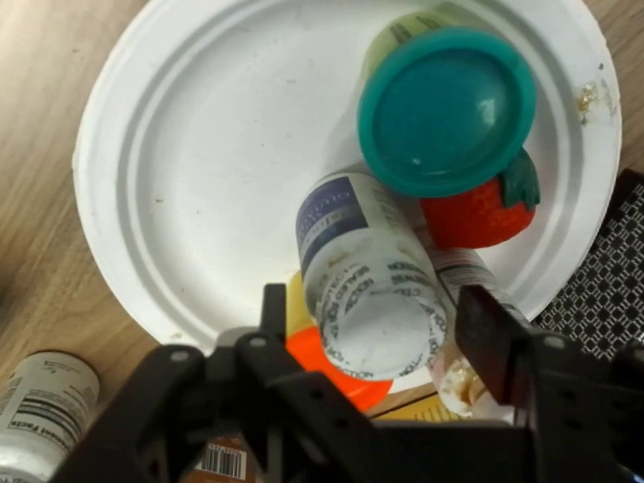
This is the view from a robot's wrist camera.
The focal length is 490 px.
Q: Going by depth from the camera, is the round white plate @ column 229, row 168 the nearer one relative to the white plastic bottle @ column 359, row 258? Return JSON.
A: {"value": false}
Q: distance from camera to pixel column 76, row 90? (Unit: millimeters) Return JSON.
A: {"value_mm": 188}
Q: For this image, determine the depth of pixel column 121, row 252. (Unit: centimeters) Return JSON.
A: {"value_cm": 20.7}
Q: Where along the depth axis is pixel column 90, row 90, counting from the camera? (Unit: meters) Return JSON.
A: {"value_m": 0.188}
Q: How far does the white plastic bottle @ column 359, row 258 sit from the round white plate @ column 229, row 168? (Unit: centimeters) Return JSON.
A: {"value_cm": 8.3}
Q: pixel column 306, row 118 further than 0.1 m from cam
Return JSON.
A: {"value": true}
